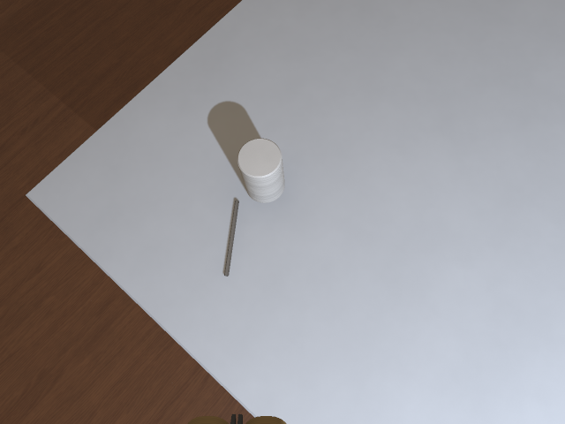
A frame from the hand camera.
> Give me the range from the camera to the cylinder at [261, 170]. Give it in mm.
Approximately 365 mm.
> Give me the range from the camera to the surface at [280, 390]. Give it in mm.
Approximately 355 mm.
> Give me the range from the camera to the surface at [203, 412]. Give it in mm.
Approximately 1212 mm.
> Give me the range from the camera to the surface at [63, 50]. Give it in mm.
Approximately 1724 mm.
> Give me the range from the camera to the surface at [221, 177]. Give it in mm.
Approximately 430 mm.
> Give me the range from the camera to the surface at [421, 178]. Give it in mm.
Approximately 418 mm.
